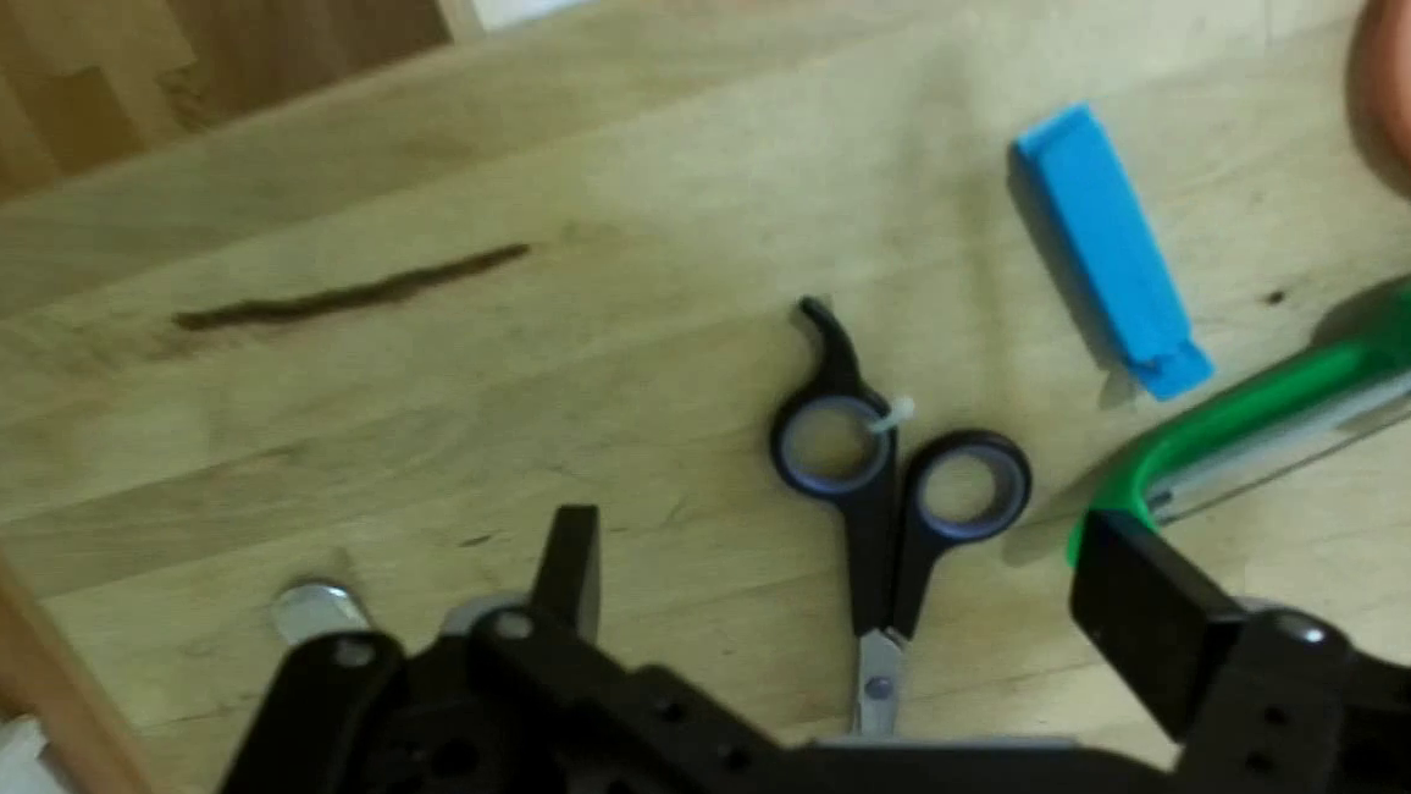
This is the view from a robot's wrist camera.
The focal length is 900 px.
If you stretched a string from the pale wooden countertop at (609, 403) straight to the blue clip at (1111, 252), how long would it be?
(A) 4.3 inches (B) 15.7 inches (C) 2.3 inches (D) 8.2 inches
(A) 4.3 inches
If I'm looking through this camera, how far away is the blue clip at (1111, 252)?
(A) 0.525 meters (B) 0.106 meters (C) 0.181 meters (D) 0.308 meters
(C) 0.181 meters
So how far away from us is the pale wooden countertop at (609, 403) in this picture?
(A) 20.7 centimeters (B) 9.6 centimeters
(A) 20.7 centimeters
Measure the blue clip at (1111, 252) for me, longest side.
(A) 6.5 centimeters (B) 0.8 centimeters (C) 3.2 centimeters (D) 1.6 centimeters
(A) 6.5 centimeters
